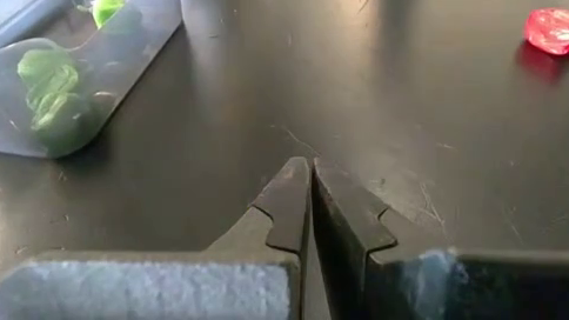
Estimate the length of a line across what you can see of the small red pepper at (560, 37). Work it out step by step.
Physical span ≈ 3.1 cm
Edge pixels: (559, 55), (562, 10)
Span in pixels = √((562 - 559)² + (55 - 10)²) = 45 px
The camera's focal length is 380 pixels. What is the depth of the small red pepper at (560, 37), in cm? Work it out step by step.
Depth = focal length × physical span / span in pixels = 380 × 3.1 / 45 = 26.2 cm
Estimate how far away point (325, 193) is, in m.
0.084
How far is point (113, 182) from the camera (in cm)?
20.8
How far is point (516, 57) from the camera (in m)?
0.261
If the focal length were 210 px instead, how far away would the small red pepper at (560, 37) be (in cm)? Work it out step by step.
Depth = focal length × physical span / span in pixels = 210 × 3.1 / 45 = 14.5 cm
